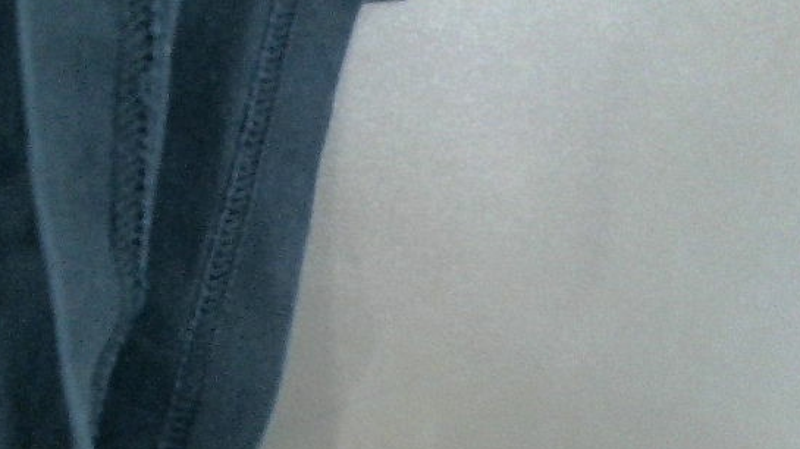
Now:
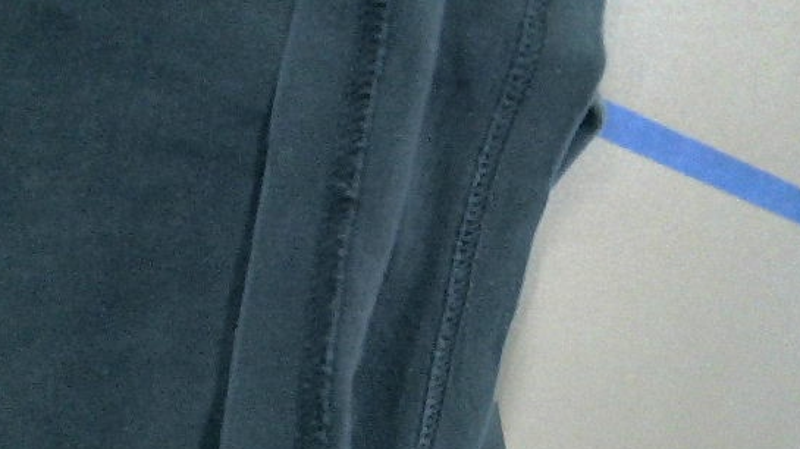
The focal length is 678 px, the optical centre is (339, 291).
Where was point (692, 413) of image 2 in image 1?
[612, 3]
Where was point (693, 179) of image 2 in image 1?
out of view
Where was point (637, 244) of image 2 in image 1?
out of view
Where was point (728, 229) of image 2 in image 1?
out of view
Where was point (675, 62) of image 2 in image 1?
out of view
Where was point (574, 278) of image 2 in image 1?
out of view
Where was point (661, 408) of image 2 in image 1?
out of view
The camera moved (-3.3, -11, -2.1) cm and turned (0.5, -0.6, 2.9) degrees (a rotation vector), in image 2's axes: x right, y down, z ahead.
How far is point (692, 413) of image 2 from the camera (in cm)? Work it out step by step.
Same point in image 1: (612, 3)
Lens distortion: small
Without the rotation = (612, 3) rotated by (-0.5, 0.6, -2.9) degrees = (604, -5)
Disparity in y = -5 - 413 = -418 px
Pixels from centre = -5 - 291 = -296 px
Depth = (focal length * move down - pixels from centre * move ahead) / disparity = (678 * (-11) - (-296) * (-2.1)) / (-418) = (-7458 - 621.6) / (-418) = -8079.6 / (-418) = 19.3 cm
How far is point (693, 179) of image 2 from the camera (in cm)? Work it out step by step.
Same point in image 1: out of view, so can't triangulate
Depth: about 18.7 cm
